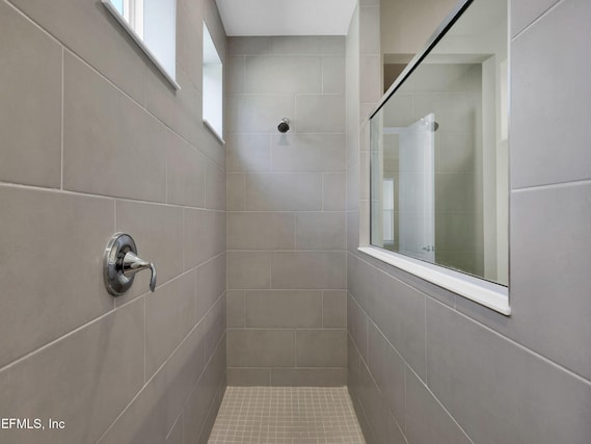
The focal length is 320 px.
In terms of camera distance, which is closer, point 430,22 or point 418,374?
point 418,374

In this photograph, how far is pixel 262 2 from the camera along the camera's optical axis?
6.25ft

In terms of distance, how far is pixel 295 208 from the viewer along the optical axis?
225cm

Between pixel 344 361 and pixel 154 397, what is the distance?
1.59m

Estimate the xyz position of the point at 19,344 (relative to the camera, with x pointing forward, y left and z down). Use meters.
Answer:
(0.45, 0.41, 0.18)

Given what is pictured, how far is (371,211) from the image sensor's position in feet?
6.02

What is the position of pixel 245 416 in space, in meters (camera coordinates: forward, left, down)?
(1.92, 0.31, 1.18)

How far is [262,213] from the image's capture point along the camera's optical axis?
225 cm

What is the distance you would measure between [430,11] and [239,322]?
7.88 ft

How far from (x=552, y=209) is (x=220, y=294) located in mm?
1828

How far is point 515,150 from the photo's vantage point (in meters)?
0.57

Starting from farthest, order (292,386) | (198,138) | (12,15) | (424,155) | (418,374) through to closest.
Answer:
(292,386) → (198,138) → (424,155) → (418,374) → (12,15)

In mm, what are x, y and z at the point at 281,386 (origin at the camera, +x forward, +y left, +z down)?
(2238, 98, 1159)

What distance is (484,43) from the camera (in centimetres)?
80

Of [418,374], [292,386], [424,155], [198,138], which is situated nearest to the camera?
[418,374]

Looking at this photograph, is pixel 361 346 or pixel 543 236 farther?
pixel 361 346

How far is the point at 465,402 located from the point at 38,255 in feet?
2.90

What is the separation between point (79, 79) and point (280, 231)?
5.66 ft

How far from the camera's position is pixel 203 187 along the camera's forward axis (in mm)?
1568

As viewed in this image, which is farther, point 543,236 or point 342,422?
point 342,422

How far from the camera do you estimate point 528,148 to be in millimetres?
532

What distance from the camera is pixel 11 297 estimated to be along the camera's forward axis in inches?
17.3

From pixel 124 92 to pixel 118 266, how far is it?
429 millimetres
